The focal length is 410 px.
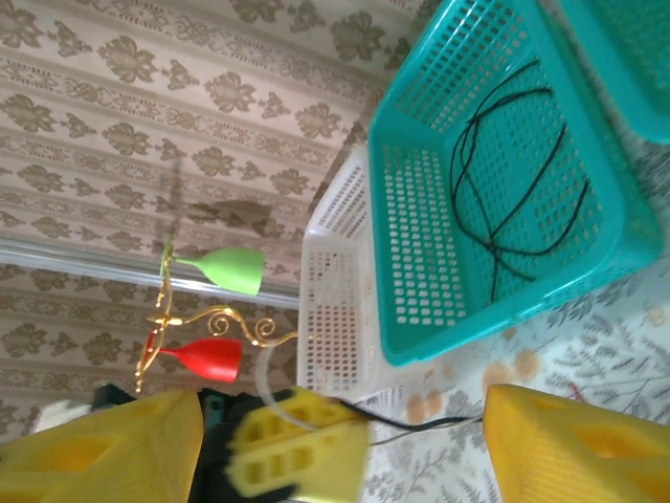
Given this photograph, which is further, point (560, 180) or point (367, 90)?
point (367, 90)

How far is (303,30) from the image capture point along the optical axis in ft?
1.700

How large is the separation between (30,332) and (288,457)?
82.8cm

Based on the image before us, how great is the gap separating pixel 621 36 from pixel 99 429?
31.6cm

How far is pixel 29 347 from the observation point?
762mm

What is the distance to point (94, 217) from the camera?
791 millimetres

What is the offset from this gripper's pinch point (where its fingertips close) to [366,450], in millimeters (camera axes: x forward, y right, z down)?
(86, 12, 52)

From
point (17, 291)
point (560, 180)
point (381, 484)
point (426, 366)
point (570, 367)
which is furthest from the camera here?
point (17, 291)

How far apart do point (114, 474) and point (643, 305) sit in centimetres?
34.0

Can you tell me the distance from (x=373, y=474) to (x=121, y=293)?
0.642m

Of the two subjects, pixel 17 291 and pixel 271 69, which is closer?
pixel 271 69

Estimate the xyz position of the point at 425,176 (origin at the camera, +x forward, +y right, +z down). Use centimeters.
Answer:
(53.3, 11.4, -9.7)

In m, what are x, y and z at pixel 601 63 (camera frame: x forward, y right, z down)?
(0.236, 0.154, -0.110)

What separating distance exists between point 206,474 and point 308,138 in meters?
0.549

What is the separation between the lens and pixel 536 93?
16.58 inches

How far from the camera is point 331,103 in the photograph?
0.606m

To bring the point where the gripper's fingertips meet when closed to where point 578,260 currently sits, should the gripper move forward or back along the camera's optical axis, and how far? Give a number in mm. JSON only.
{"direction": "forward", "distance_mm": 132}

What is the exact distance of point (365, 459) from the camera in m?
0.179

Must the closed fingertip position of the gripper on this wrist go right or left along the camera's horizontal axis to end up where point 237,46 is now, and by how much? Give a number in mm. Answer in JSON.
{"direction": "left", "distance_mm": 133}

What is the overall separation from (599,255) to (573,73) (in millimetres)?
124

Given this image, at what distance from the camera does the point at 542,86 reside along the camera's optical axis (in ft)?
1.364

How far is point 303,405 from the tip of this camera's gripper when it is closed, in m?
0.107

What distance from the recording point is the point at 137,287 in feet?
2.966

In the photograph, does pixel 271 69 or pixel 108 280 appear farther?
pixel 108 280

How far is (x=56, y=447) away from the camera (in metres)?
0.068

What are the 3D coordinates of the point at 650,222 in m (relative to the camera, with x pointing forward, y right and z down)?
(0.273, 0.212, -0.019)

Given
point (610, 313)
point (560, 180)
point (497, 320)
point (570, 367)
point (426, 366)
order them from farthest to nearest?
1. point (426, 366)
2. point (560, 180)
3. point (570, 367)
4. point (610, 313)
5. point (497, 320)
